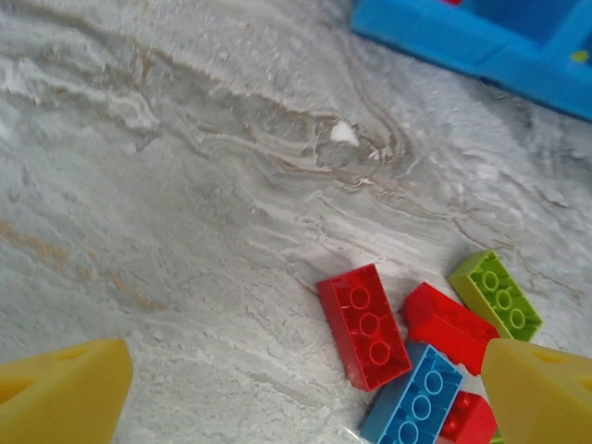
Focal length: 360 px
What distance separates the red lego at [356, 305] from the camera?
0.208 m
I'm curious how wide the red lego at [356, 305] is.
0.036 m
